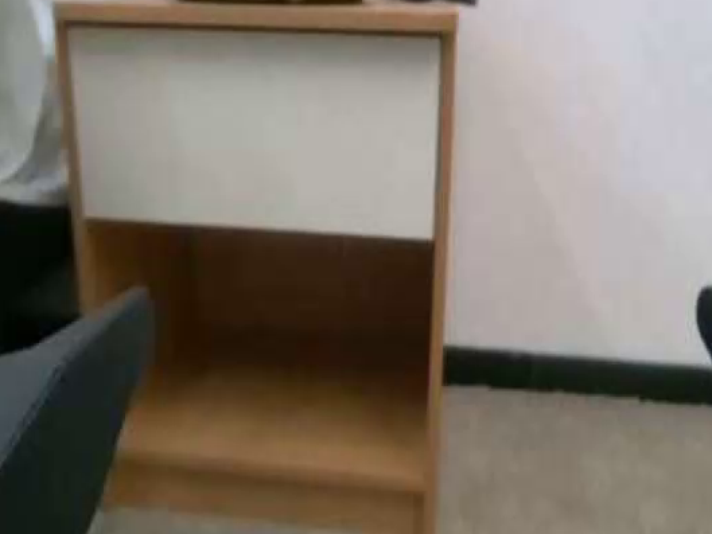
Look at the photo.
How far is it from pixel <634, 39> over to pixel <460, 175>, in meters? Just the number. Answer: 0.271
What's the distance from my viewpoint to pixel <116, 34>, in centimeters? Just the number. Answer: 64.7
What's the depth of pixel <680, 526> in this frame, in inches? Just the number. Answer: 30.8
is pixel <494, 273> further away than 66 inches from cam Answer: No
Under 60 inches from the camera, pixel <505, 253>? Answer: Yes
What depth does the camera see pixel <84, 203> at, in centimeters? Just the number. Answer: 69.7
